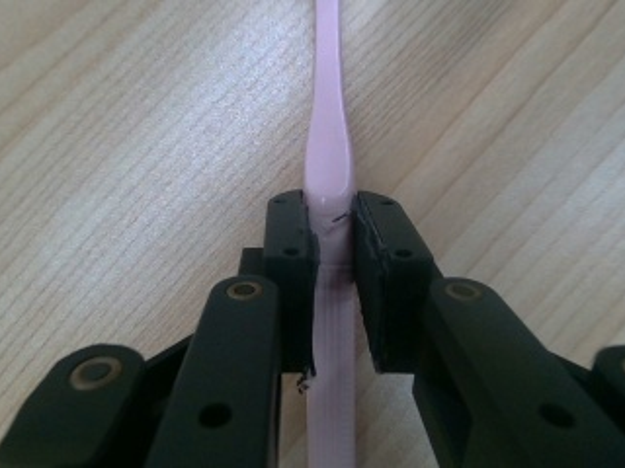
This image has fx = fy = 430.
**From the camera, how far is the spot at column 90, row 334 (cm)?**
11.5 centimetres.

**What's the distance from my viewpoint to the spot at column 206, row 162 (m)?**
0.110 metres.

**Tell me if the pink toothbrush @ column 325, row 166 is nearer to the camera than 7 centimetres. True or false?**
False.

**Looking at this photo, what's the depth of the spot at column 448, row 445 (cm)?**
7.0 centimetres.

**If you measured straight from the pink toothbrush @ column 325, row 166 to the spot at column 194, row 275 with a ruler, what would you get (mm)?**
48 millimetres.

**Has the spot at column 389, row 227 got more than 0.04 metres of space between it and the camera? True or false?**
True.

